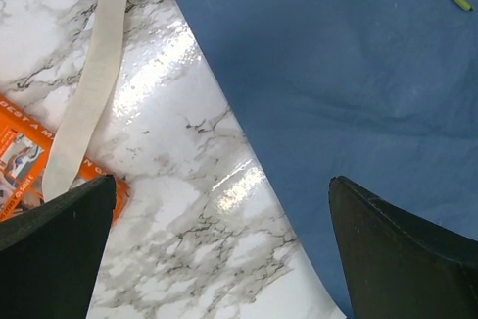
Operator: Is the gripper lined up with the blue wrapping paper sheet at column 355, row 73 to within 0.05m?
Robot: nope
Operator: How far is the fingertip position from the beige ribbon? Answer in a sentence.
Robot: The beige ribbon sits 0.175m from the gripper's fingertips.
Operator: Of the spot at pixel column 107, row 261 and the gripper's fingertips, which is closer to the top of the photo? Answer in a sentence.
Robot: The gripper's fingertips are nearer the top of the photo than the spot at pixel column 107, row 261.
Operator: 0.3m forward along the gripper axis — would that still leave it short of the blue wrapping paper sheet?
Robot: nope
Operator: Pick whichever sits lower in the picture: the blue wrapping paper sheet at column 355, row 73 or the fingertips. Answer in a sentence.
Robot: In the picture, the fingertips appear lower than the blue wrapping paper sheet at column 355, row 73.
